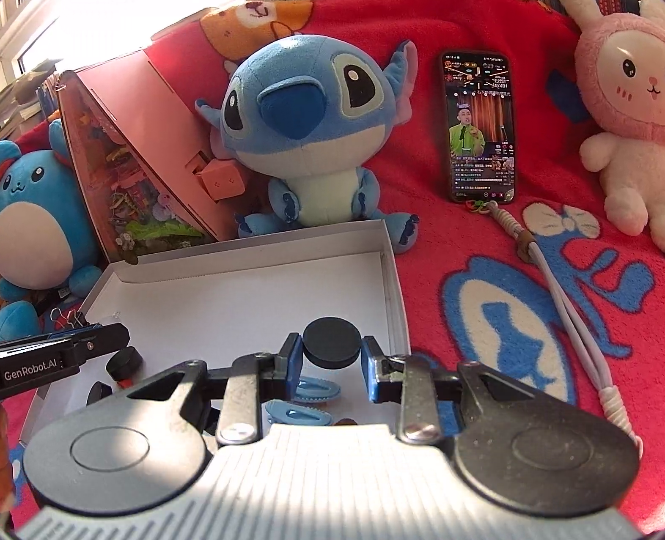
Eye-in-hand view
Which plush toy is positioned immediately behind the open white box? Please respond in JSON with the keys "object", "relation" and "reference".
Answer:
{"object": "blue plush toy with large ears and a dark blue nose", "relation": "behind", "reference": "open white box"}
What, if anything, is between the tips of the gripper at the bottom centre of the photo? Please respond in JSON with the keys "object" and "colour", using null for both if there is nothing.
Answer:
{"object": "round disc-shaped item", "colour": "black"}
How far back from the lens is pixel [185, 280]? In cm, please. Format: JSON
Answer:
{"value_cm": 28.5}
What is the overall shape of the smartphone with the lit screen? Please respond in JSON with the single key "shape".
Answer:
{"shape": "rectangular with rounded corners"}
